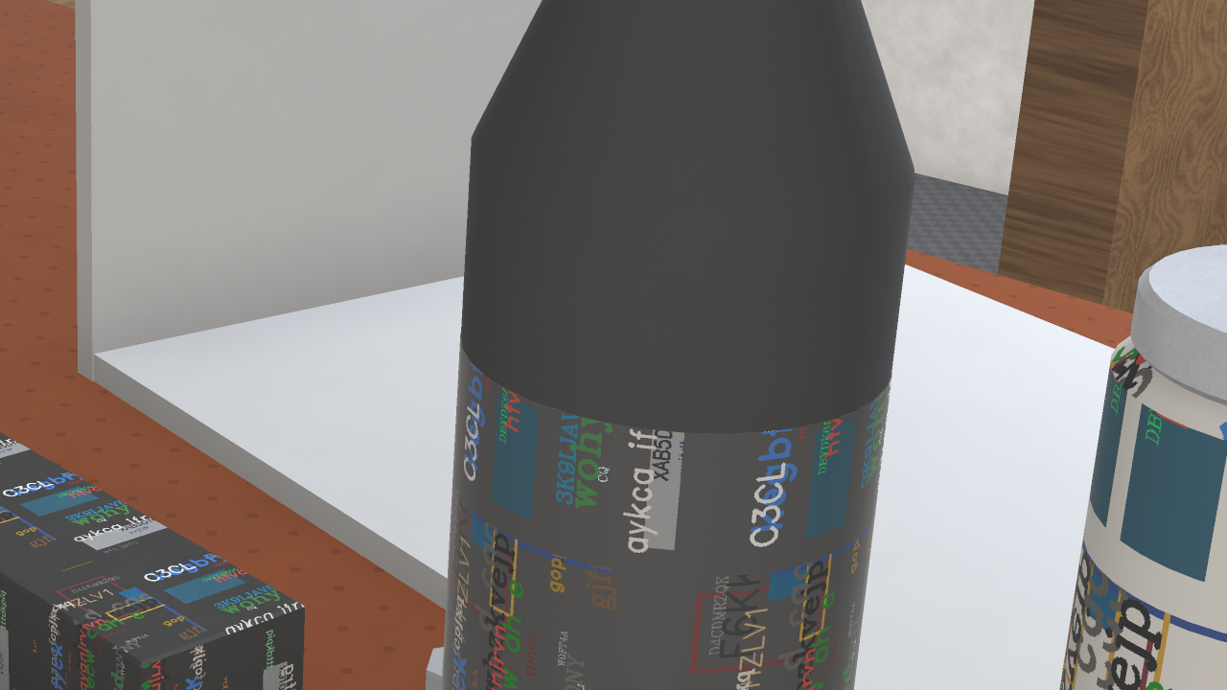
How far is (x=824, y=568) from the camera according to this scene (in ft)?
1.39

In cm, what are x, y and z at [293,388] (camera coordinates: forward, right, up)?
(77.1, -10.0, -1.4)

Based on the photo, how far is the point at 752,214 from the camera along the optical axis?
0.39 metres

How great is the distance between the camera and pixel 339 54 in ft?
2.66

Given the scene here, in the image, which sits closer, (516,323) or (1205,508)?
(516,323)

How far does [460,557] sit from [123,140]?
0.37 metres

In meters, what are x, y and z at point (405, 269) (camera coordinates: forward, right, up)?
(0.860, -0.072, 0.026)

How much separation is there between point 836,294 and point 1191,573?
14.6 centimetres

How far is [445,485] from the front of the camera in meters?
0.71

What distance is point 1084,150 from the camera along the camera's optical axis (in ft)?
5.76

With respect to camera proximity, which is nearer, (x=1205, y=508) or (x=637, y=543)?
(x=637, y=543)

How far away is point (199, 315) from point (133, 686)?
0.911 ft

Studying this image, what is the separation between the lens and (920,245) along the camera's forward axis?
3.37m

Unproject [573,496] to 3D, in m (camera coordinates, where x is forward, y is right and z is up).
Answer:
(0.410, -0.007, -0.025)

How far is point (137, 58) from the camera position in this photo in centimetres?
76.2

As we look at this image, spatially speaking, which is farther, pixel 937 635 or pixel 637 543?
pixel 937 635

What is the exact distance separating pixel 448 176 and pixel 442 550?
0.22 meters

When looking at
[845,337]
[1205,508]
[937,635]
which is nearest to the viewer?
[845,337]

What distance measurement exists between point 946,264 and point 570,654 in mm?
562

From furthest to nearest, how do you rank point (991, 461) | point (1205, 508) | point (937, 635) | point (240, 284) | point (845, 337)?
point (240, 284), point (991, 461), point (937, 635), point (1205, 508), point (845, 337)

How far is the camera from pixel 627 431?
1.321 ft

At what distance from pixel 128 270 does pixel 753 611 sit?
0.41 metres

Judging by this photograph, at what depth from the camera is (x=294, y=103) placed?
0.81 meters
